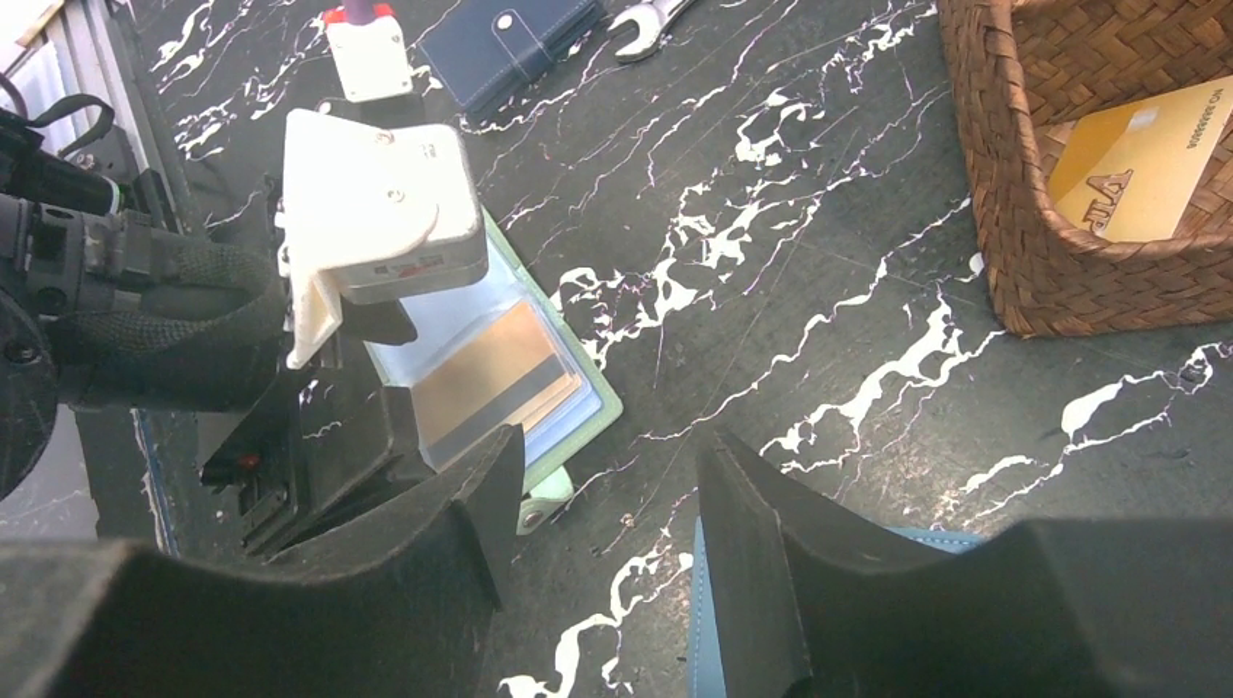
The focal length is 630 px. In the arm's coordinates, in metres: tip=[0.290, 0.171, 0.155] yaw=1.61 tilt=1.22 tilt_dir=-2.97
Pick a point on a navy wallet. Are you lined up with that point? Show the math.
Navy wallet: pixel (499, 39)
Going straight down, the gripper lands at: (722, 494)
Gap right in the picture ~ -0.109 m
Gap up in the picture ~ 0.263 m
Picture right, in the arm's axes = (cos(yaw), sin(yaw)) = (cos(1.61), sin(1.61)) = (-0.039, 0.999)
Picture up, in the arm's axes = (-sin(yaw), cos(yaw)) = (-0.999, -0.039)
Move = gap right * picture right + gap up * picture up = -0.109 * (-0.039, 0.999) + 0.263 * (-0.999, -0.039) = (-0.258, -0.119) m
New position = tip + move = (0.290, 0.171) + (-0.258, -0.119) = (0.032, 0.052) m
Distance to move = sqrt((-0.258)**2 + (-0.119)**2) = 0.284 m
Lined up (within 0.02 m)? 0.284 >= 0.02, so no
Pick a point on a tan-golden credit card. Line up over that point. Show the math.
Tan-golden credit card: pixel (1140, 146)
Going straight down, the gripper lands at: (722, 494)
Gap right in the picture ~ 0.169 m
Gap up in the picture ~ 0.114 m
Picture right, in the arm's axes = (cos(yaw), sin(yaw)) = (cos(1.61), sin(1.61)) = (-0.039, 0.999)
Picture up, in the arm's axes = (-sin(yaw), cos(yaw)) = (-0.999, -0.039)
Move = gap right * picture right + gap up * picture up = 0.169 * (-0.039, 0.999) + 0.114 * (-0.999, -0.039) = (-0.120, 0.164) m
New position = tip + move = (0.290, 0.171) + (-0.120, 0.164) = (0.170, 0.335) m
Distance to move = sqrt((-0.120)**2 + 0.164**2) = 0.203 m
Lined up before the move (within 0.02 m)? 0.203 >= 0.02, so no
